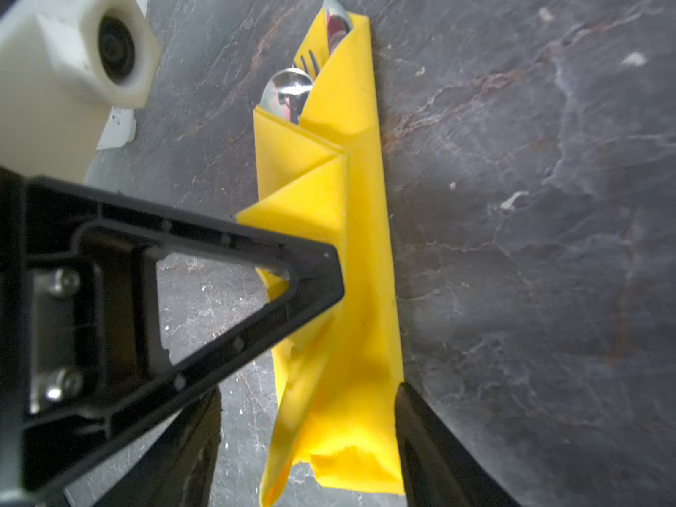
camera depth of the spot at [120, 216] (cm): 7
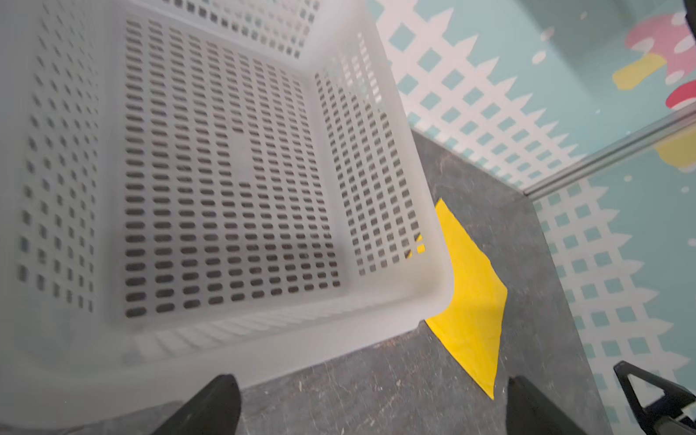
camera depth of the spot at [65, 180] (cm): 18
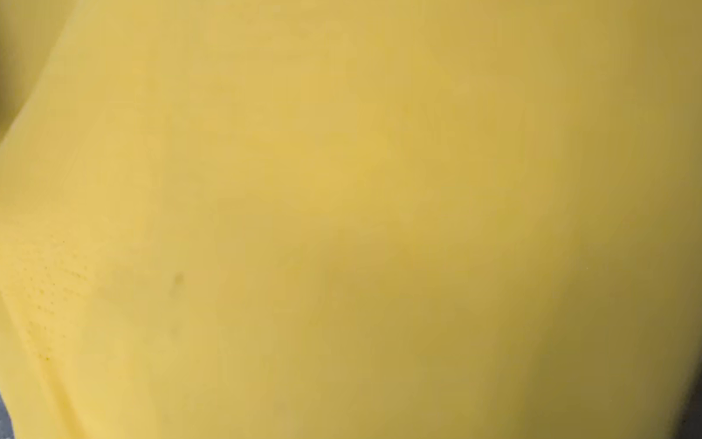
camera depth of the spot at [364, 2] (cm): 6
